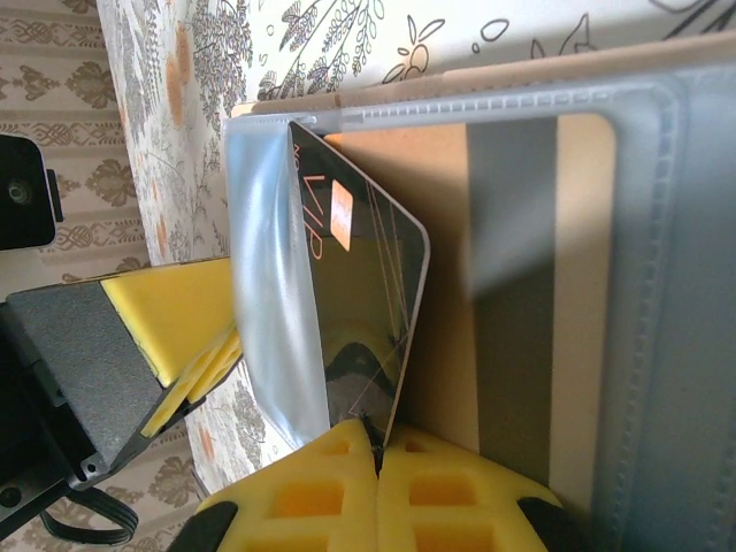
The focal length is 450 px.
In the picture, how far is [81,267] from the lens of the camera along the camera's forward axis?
0.590 m

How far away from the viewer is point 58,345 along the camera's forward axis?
0.428 feet

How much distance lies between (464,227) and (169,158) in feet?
1.012

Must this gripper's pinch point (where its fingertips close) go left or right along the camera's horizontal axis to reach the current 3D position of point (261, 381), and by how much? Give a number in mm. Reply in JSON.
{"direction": "left", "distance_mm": 34}

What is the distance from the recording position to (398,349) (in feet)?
0.247

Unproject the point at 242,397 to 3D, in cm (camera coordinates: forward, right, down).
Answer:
(25.7, -7.4, 7.0)

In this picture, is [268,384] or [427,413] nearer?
[427,413]

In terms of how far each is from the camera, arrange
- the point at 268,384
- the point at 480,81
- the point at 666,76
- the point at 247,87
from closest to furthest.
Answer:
1. the point at 666,76
2. the point at 480,81
3. the point at 268,384
4. the point at 247,87

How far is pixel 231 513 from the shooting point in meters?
0.060

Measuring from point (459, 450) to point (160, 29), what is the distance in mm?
301

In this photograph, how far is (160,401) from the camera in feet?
0.427

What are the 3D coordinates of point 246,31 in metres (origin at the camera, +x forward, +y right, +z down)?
(0.150, -0.042, -0.082)

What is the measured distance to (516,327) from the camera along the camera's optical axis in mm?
65

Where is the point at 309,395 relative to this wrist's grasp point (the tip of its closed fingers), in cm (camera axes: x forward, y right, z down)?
(1.8, -1.6, -0.6)

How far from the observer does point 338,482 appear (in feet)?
0.227

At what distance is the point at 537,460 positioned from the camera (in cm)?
6.7

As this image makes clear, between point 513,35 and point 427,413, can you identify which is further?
point 427,413

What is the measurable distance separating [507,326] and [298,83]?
9.4 cm

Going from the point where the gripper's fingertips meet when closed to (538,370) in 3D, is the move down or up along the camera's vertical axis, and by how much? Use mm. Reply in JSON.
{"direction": "up", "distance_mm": 22}

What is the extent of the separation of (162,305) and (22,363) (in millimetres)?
55

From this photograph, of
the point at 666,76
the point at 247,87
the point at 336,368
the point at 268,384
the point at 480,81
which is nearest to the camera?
the point at 666,76

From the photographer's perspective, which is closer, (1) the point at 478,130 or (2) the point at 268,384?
(1) the point at 478,130

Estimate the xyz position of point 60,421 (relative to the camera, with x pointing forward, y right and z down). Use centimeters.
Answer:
(14.4, -10.1, 4.7)

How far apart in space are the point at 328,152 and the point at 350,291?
26mm

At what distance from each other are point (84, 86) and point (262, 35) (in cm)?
63.4

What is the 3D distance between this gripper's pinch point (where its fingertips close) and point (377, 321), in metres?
0.031

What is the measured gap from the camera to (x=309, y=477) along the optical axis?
70 mm
